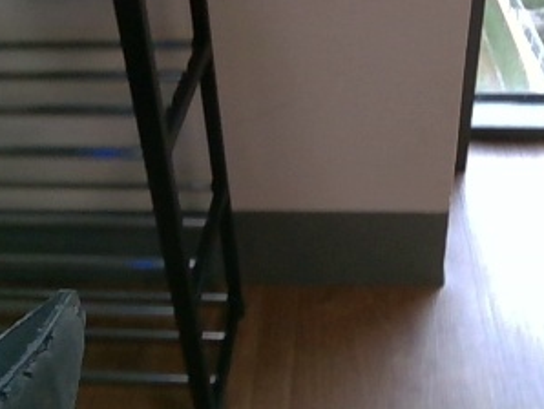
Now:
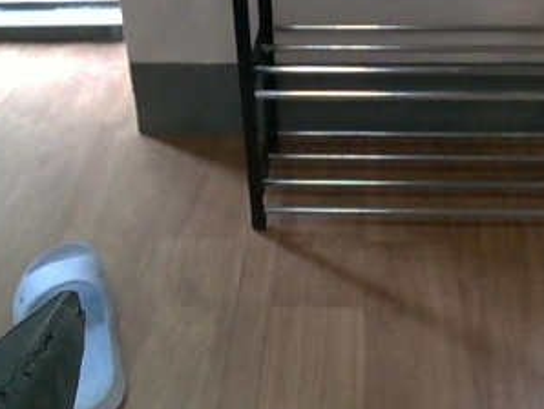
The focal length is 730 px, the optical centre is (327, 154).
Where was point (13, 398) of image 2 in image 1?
on the gripper
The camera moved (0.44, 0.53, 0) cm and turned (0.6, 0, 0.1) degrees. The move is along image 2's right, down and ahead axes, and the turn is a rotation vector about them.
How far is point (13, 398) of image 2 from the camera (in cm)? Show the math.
In image 1: it moves with the camera, so can't triangulate
Depth ≈ 7.8 cm
